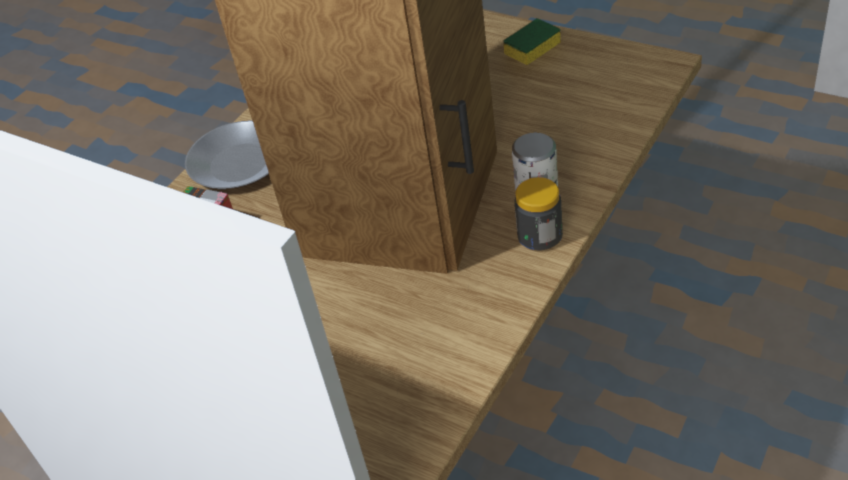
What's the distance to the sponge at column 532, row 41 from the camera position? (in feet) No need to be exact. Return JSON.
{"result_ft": 6}
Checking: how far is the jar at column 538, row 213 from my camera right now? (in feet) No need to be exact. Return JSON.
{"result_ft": 5}
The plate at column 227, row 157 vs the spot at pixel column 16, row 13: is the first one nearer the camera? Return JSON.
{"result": true}
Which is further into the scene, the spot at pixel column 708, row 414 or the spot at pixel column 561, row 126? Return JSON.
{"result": "spot at pixel column 708, row 414"}
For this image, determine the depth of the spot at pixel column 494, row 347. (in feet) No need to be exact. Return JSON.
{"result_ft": 5}
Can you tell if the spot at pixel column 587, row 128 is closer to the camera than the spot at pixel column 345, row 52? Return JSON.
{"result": false}
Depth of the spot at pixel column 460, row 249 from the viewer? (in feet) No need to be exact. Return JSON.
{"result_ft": 5}
